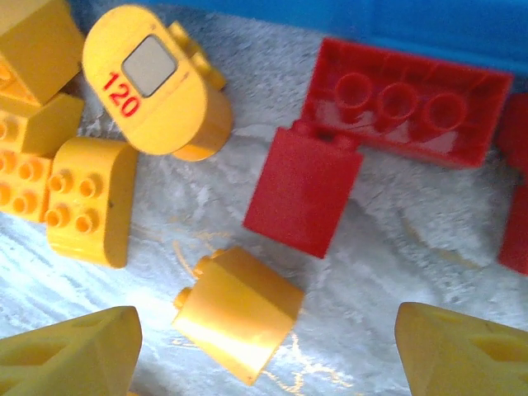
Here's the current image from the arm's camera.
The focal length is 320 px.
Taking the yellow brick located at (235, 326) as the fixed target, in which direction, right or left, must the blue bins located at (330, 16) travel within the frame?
left
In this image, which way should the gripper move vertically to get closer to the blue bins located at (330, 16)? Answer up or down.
up
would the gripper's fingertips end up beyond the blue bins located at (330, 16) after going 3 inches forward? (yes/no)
yes
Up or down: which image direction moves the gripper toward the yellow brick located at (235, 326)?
down
